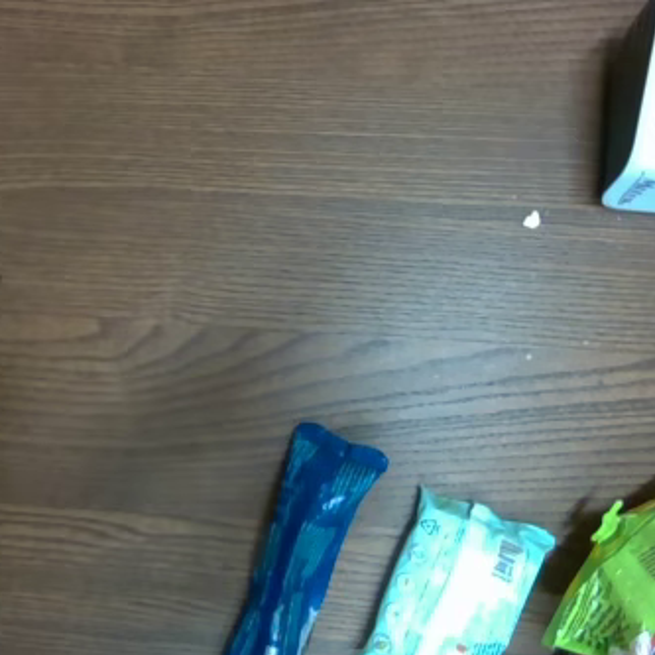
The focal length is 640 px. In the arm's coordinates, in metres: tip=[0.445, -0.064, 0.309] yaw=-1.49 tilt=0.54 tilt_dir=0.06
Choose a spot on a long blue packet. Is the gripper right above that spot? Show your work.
Long blue packet: at (337, 469)
Where the gripper would land: (310, 453)
Gap right in the image ≈ 0.015 m
Gap up in the image ≈ -0.008 m
Image right, in the arm's axes = (cos(yaw), sin(yaw)) = (cos(-1.49), sin(-1.49)) = (0.081, -0.997)
Image up, in the arm's axes = (-sin(yaw), cos(yaw)) = (0.997, 0.081)
Move = gap right · image right + gap up · image up = 0.015 · (0.081, -0.997) + (-0.008) · (0.997, 0.081) = (-0.007, -0.016) m
New position = tip + move = (0.445, -0.064) + (-0.007, -0.016) = (0.438, -0.080) m
Distance to move = √((-0.007)² + (-0.016)²) = 0.017 m
Lined up (within 0.02 m)? 0.017 < 0.02, so yes
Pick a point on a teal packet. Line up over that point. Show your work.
Teal packet: at (471, 557)
Where the gripper would land: (310, 453)
Gap right in the image ≈ 0.093 m
Gap up in the image ≈ -0.060 m
Image right, in the arm's axes = (cos(yaw), sin(yaw)) = (cos(-1.49), sin(-1.49)) = (0.081, -0.997)
Image up, in the arm's axes = (-sin(yaw), cos(yaw)) = (0.997, 0.081)
Move = gap right · image right + gap up · image up = 0.093 · (0.081, -0.997) + (-0.060) · (0.997, 0.081) = (-0.052, -0.098) m
New position = tip + move = (0.445, -0.064) + (-0.052, -0.098) = (0.393, -0.162) m
Distance to move = √((-0.052)² + (-0.098)²) = 0.111 m
Lined up already (within 0.02 m)? 0.111 ≥ 0.02, so no
